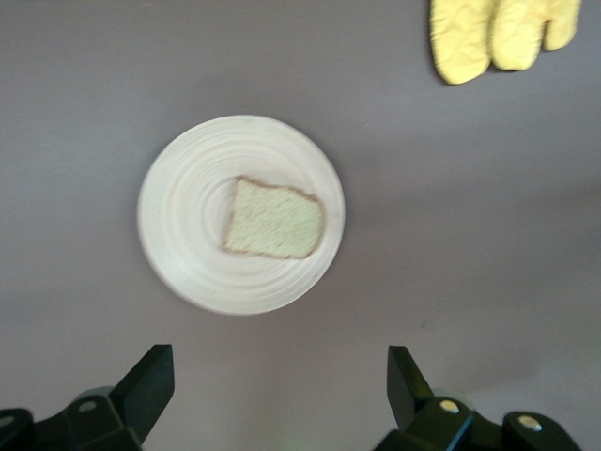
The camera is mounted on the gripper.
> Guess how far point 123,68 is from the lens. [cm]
Approx. 51.8 cm
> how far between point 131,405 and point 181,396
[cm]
Approx. 58.7 cm
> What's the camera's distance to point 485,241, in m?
Approx. 0.667 m
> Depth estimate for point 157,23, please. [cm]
Approx. 51.4 cm
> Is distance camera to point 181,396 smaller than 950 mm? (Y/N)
Y
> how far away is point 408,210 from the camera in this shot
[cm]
Approx. 63.2 cm
